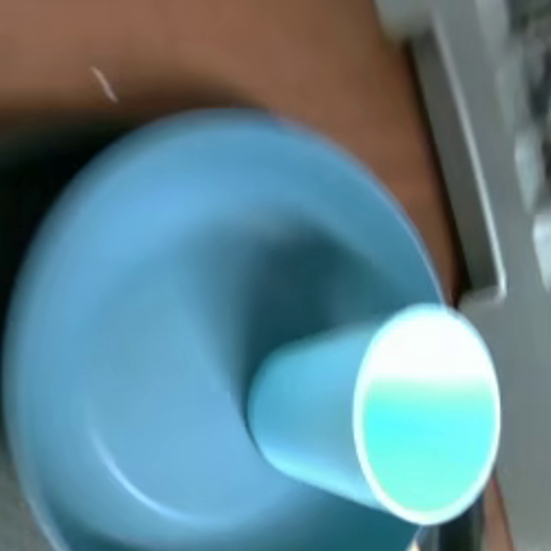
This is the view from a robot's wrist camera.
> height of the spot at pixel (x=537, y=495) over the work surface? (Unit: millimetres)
25 mm
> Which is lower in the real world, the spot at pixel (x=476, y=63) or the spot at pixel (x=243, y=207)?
The spot at pixel (x=243, y=207)
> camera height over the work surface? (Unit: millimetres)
276 mm
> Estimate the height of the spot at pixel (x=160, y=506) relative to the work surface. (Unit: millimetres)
0 mm
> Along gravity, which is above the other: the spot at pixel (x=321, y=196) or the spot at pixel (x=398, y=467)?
The spot at pixel (x=398, y=467)
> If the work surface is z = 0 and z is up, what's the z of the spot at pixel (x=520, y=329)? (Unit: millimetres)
39 mm
